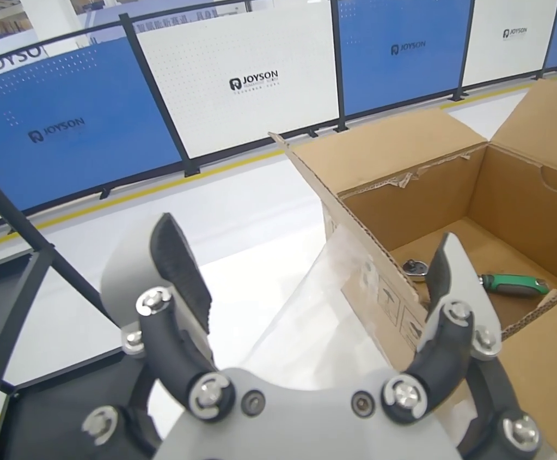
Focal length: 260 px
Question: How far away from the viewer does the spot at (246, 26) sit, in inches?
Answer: approx. 73.7 in

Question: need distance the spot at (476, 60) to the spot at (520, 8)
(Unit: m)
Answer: approx. 0.691 m

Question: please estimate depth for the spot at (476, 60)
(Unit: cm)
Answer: approx. 237.4 cm

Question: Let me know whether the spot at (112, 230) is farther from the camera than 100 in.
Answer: no

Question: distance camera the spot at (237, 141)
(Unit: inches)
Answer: approx. 93.4 in

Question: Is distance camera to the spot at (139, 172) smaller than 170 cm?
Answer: no

